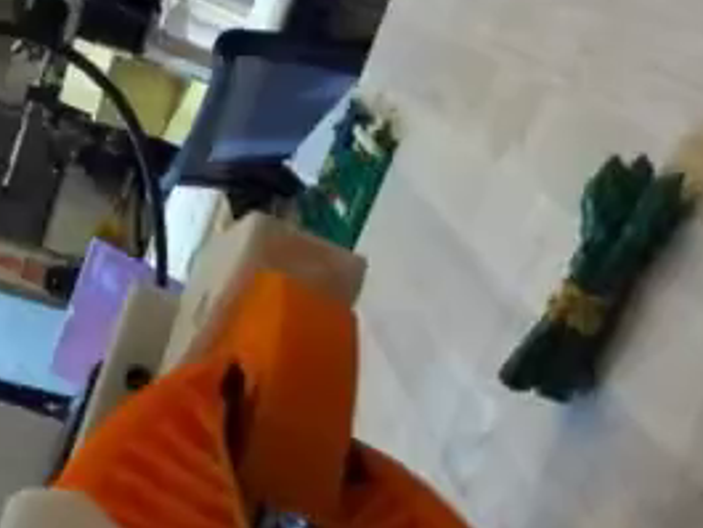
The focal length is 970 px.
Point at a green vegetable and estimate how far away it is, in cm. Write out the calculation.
Position in the image: (600, 282)
Opposite edges: (546, 396), (654, 166)
Span in pixels = √((654 − 546)² + (396 − 166)²) = 254 px
Physical span ≈ 9.6 cm
Depth = focal length × physical span ÷ span in pixels = 970 × 9.6 ÷ 254 = 36.7 cm
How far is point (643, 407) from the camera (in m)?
0.35
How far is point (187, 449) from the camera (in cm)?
17.1
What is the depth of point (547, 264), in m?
0.44
